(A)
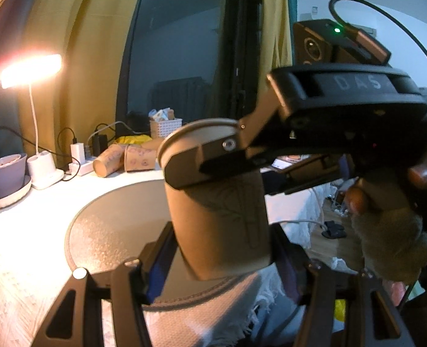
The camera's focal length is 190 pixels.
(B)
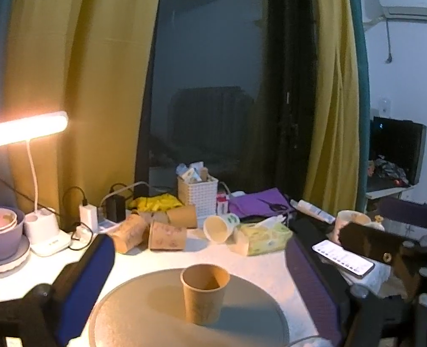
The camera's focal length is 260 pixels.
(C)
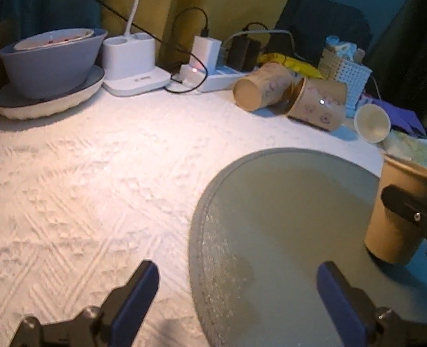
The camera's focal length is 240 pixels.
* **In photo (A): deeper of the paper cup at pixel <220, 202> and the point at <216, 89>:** the point at <216, 89>
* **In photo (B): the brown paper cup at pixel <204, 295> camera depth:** 32.7 cm
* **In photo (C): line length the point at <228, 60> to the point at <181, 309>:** 42.3 cm
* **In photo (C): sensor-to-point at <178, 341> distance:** 10.9 cm
